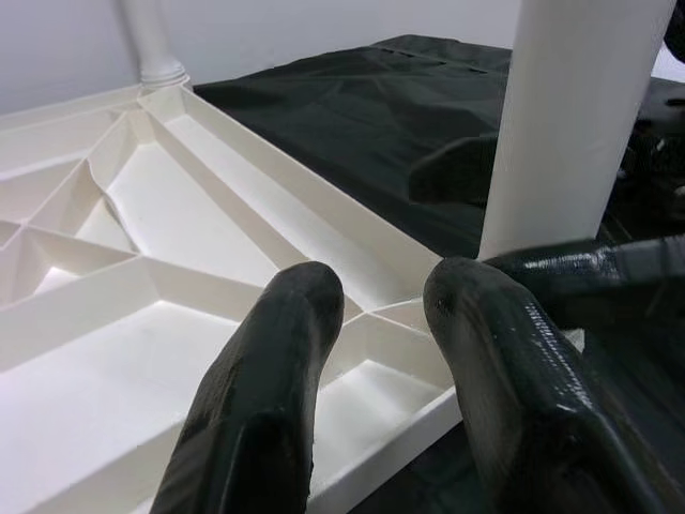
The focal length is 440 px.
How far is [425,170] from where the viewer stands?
0.187m

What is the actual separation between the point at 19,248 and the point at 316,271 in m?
0.194

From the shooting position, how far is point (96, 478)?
0.123 metres

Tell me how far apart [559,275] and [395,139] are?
0.305 meters

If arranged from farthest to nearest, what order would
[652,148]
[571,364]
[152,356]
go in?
[152,356]
[652,148]
[571,364]

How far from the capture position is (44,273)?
0.225 metres

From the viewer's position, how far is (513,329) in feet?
0.229

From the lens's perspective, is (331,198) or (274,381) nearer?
(274,381)

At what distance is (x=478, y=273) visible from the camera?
0.248 ft

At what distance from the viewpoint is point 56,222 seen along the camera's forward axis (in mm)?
239

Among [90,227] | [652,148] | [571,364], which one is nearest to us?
[571,364]

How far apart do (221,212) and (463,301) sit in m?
0.229

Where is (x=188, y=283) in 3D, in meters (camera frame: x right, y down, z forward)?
(-0.072, 0.012, 0.200)

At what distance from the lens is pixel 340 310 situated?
97 millimetres

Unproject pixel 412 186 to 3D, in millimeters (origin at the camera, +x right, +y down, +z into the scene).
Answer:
(30, -32, 193)

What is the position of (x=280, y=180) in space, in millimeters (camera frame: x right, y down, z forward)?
(-43, -52, 291)

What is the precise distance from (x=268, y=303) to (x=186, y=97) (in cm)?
39.1

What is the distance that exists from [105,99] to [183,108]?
7.7 centimetres

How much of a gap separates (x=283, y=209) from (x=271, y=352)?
0.700 feet

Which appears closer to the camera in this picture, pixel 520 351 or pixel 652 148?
pixel 520 351

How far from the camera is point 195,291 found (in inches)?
7.93

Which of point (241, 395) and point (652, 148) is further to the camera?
point (652, 148)

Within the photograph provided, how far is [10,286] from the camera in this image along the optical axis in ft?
0.663
